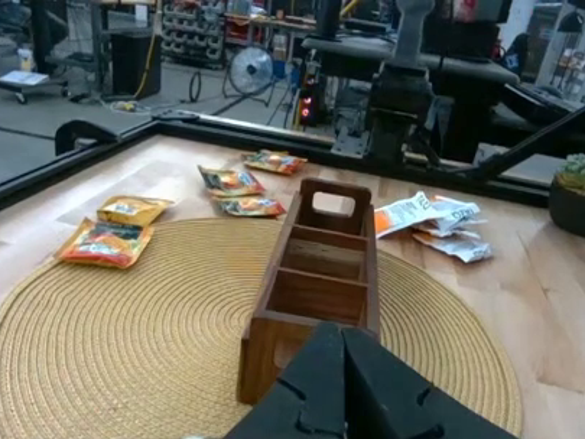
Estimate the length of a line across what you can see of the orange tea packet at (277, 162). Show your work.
Physical size ≈ 8.3 cm
Edges: (244, 159), (300, 164)
Size in pixels = √((300 - 244)² + (164 - 159)²) = 56 px
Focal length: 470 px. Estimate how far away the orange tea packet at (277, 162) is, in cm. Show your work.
Depth = focal length × physical size / size in pixels = 470 × 8.3 / 56 = 69.7 cm
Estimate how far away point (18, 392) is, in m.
0.26
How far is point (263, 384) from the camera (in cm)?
27.3
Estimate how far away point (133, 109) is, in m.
3.45
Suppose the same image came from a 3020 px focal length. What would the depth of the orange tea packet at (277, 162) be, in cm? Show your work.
Depth = focal length × physical size / size in pixels = 3020 × 8.3 / 56 = 447.6 cm
